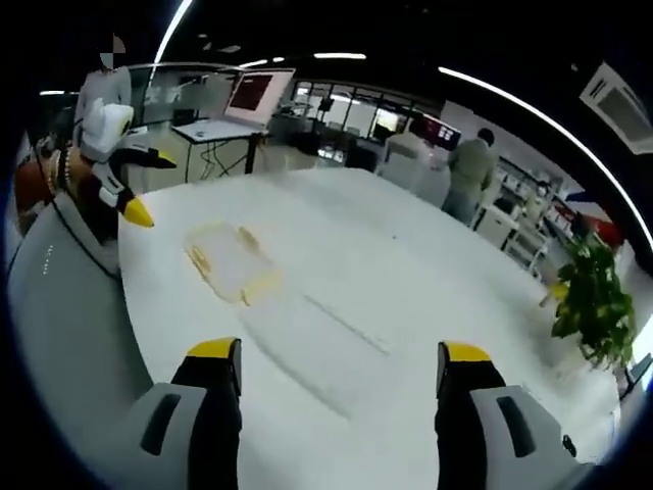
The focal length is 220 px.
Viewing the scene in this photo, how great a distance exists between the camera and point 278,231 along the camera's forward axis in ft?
1.465

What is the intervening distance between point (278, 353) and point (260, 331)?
0.125 feet

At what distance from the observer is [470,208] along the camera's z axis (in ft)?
7.218

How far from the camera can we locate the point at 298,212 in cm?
54.0

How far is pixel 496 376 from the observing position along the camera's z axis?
0.061 meters

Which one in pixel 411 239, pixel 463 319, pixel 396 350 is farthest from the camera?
pixel 411 239

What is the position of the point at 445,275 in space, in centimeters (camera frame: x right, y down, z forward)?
(28.0, 6.8, 49.7)

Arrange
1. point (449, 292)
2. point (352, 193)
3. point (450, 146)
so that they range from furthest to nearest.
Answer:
point (450, 146)
point (352, 193)
point (449, 292)

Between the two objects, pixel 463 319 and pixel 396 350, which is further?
pixel 463 319

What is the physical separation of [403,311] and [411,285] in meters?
0.086

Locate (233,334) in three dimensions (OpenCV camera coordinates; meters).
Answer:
(-0.127, 0.107, 0.232)

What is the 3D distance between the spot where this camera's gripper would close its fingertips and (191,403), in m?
0.101

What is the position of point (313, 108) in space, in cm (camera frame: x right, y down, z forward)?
(-55.0, -359.8, 471.7)

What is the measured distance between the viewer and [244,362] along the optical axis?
8.19 inches

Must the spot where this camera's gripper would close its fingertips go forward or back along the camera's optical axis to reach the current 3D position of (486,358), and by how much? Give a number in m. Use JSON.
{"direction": "back", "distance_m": 0.052}

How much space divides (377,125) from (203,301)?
554.5 centimetres

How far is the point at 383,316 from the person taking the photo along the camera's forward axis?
1.086 feet

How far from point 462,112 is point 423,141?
12.075ft

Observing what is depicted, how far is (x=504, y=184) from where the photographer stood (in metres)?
4.107

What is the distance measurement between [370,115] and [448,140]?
2.555 metres

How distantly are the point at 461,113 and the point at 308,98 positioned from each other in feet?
13.349

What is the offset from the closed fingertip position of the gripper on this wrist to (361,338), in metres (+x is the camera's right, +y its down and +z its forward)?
(0.026, 0.072, 0.159)

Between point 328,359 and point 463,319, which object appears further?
point 463,319

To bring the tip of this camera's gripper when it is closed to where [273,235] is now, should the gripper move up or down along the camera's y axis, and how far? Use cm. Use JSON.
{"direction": "up", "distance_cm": 8.2}

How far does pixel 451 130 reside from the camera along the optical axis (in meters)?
2.716

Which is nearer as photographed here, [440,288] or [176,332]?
[176,332]

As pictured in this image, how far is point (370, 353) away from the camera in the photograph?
26.8 cm
